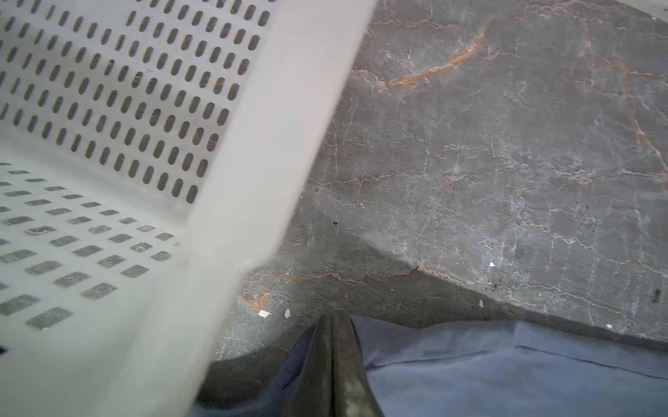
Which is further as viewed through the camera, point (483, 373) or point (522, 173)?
point (522, 173)

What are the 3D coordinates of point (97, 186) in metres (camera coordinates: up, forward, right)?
(0.009, 0.143, -0.145)

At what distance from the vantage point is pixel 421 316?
14.6 centimetres

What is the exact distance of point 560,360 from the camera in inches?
5.28

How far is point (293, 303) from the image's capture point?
0.145 metres

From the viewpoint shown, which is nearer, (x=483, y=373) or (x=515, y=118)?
(x=483, y=373)

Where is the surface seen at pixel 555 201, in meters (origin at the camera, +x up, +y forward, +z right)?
(0.001, 0.153, 0.147)

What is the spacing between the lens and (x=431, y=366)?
5.25 inches

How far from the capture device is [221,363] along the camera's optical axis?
0.142 meters

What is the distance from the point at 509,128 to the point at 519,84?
0.094ft

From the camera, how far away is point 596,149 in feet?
0.511

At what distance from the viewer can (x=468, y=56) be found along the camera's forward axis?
15.6cm

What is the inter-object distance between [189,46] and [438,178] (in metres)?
0.180

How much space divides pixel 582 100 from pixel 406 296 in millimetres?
171

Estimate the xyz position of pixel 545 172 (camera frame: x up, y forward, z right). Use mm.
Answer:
(18, 154, 141)

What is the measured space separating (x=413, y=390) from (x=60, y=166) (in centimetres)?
24.5

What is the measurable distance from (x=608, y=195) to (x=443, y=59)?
138 millimetres

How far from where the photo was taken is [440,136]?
153 millimetres

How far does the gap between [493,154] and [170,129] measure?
21.0 cm

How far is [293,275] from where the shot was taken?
0.478 ft
